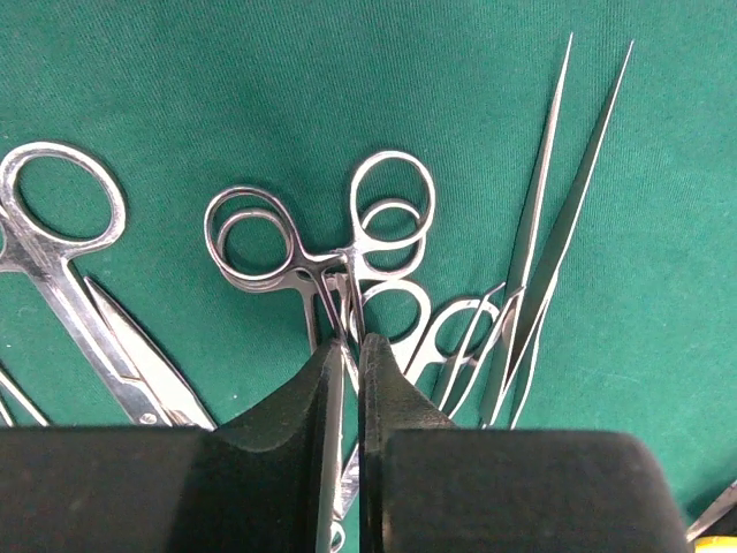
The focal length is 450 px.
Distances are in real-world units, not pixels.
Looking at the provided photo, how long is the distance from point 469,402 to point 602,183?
9.2 centimetres

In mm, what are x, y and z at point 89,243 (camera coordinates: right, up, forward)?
(-72, 10, 114)

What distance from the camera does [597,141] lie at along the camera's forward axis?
12.3 centimetres

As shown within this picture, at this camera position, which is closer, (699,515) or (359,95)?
(359,95)

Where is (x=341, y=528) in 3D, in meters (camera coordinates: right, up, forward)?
(-0.014, -0.110, 0.201)

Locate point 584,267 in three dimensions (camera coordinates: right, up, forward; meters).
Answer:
(0.070, 0.005, 0.148)

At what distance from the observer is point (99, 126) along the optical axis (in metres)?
0.101

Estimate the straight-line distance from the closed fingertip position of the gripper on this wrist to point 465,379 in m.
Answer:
0.047

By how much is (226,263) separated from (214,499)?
9.4cm

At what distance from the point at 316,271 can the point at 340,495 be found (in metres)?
0.060

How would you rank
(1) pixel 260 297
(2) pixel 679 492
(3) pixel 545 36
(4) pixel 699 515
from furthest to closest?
(4) pixel 699 515
(2) pixel 679 492
(1) pixel 260 297
(3) pixel 545 36

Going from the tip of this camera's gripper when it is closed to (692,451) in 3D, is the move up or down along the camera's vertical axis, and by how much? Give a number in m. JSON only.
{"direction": "down", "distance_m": 0.067}

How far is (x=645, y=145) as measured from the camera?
0.419 feet

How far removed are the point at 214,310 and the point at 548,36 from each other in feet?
0.374

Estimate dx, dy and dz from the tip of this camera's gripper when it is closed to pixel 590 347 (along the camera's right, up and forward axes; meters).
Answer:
(0.090, -0.006, 0.021)

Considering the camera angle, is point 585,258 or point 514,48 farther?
point 585,258

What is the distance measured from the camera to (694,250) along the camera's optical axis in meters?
0.153

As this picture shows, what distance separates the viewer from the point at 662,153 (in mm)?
130

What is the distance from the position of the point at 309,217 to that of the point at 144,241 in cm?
4.3

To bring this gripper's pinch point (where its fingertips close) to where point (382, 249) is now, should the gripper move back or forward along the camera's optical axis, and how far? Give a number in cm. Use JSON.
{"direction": "back", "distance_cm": 2.0}

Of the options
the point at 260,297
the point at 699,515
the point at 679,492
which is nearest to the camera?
the point at 260,297

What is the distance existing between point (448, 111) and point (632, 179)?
0.206 feet

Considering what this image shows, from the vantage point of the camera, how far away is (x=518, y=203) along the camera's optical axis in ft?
0.429

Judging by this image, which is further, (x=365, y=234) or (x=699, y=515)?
(x=699, y=515)

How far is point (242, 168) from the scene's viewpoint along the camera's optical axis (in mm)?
112

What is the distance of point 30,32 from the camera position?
8.9 cm

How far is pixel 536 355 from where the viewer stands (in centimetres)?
16.5
